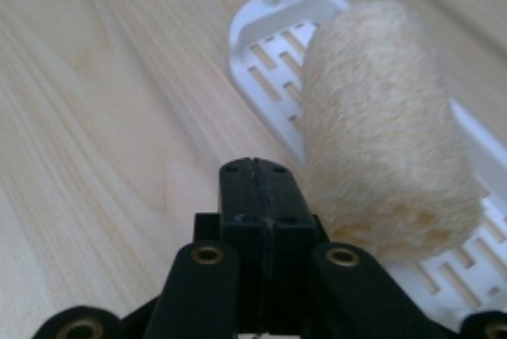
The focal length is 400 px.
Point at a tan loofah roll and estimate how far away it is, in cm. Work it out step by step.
Pixel: (390, 191)
Opposite edges: (308, 155), (451, 112)
Size in the image = sqrt((451 - 308)**2 + (155 - 112)**2) = 149 px
Actual size ~ 4.4 cm
Distance from the camera = focal length * actual size / size in the image = 400 * 4.4 / 149 = 11.8 cm
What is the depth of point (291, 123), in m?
0.172
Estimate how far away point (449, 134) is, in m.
0.115
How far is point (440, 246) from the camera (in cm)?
11.8
